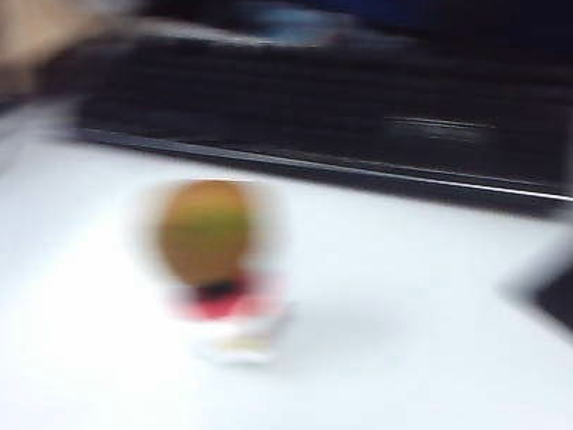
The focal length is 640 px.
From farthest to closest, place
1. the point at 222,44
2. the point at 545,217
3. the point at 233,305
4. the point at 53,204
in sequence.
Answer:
the point at 222,44
the point at 53,204
the point at 545,217
the point at 233,305

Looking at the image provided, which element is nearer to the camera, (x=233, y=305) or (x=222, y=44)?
(x=233, y=305)

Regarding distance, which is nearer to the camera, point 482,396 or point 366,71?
point 482,396

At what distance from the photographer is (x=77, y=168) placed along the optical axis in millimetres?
543

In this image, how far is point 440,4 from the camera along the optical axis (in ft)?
1.890

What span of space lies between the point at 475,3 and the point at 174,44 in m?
0.279

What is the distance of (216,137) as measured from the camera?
52.1 centimetres

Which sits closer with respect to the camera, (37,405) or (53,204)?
(37,405)

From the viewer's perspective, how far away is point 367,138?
0.489 metres

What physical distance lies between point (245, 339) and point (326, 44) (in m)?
0.362

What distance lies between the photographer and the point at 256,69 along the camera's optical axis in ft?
1.870

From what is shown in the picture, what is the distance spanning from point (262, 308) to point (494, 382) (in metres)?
0.136

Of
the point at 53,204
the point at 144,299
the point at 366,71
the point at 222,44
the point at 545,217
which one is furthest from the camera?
the point at 222,44

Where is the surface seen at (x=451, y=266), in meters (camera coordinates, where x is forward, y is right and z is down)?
(0.428, 0.110, 0.035)

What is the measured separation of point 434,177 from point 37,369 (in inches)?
11.38

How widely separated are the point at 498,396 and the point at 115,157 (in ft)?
1.181

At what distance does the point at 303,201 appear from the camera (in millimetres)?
490

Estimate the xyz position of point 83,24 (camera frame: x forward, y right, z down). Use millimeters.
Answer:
(585, -182, -171)

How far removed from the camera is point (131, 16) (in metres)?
0.684

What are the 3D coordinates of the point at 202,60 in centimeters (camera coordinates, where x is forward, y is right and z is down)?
(59.1, -7.7, -14.1)

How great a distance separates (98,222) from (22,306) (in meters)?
0.086

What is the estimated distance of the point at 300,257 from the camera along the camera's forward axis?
0.445 m

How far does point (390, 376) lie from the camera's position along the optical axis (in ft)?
1.207
